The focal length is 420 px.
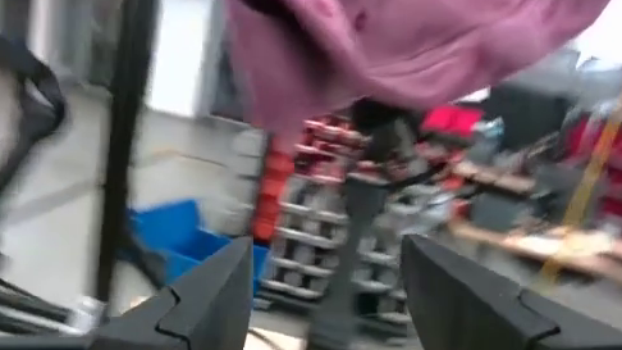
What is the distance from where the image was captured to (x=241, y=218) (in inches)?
128.71

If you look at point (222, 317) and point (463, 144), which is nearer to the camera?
point (222, 317)

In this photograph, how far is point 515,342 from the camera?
0.203 feet

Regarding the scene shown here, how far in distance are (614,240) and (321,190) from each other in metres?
1.91

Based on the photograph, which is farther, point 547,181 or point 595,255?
point 547,181

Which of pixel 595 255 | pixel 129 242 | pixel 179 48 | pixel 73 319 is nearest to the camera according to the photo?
pixel 129 242

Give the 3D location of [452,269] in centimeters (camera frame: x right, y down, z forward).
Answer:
(2.8, 1.9, 8.2)

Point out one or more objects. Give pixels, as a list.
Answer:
- hat (424, 25)

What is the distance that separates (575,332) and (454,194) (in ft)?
8.71

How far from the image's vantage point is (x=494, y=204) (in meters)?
2.54

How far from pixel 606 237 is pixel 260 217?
2.29 metres

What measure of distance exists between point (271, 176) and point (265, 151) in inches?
8.12

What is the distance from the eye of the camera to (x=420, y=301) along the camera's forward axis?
94 millimetres

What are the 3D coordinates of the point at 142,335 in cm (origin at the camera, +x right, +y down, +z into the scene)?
(-2.4, 2.3, 5.6)

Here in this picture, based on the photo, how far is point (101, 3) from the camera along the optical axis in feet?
14.85

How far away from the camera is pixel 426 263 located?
0.09 meters

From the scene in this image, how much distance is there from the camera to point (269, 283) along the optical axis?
248.7 centimetres

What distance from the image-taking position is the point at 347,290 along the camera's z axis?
2.171ft
